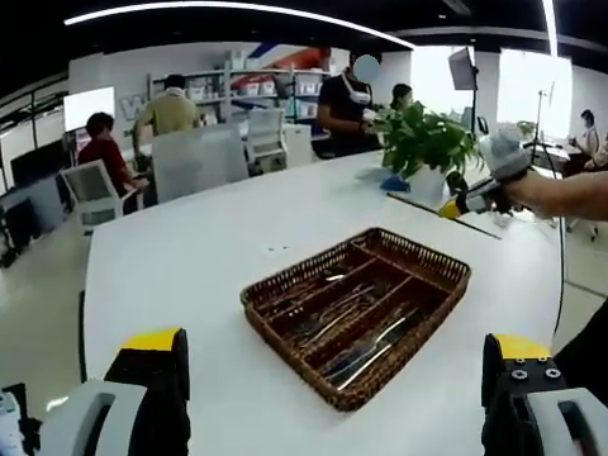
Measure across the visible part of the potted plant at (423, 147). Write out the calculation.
True span ≈ 28.9 cm
Edge pixels: (389, 112), (448, 172)
Span in pixels = sqrt((448 - 389)^2 + (172 - 112)^2) = 84 px
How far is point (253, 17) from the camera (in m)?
3.717
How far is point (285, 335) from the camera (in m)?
0.359
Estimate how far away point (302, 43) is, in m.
4.548
